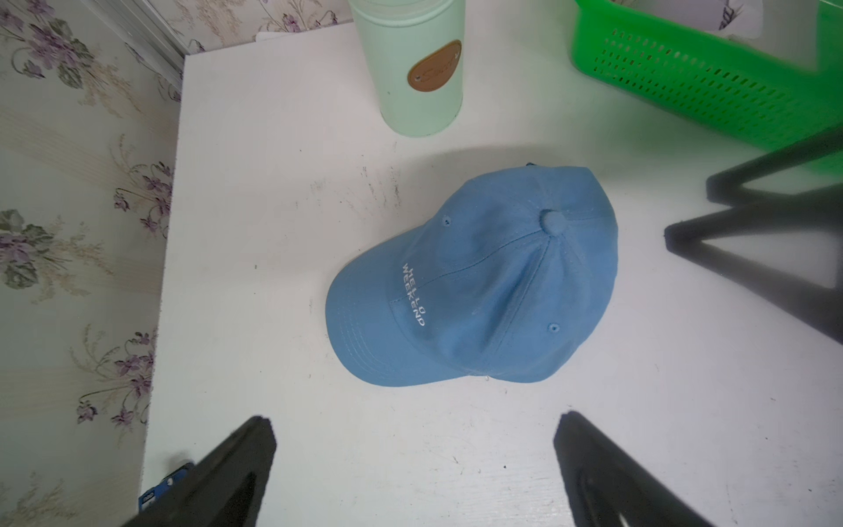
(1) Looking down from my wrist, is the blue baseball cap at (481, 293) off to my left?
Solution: no
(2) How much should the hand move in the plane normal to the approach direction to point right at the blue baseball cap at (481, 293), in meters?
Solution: right: 0.044 m / down: 0.022 m
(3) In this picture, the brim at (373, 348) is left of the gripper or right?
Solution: left
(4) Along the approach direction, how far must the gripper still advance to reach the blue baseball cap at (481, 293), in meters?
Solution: 0.107 m
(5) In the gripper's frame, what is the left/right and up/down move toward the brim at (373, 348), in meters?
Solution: left: 0.039 m / down: 0.103 m
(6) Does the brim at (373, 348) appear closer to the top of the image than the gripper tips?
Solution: yes
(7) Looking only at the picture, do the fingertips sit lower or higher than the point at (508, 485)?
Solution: higher
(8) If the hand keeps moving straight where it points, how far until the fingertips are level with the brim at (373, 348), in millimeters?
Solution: 147 mm
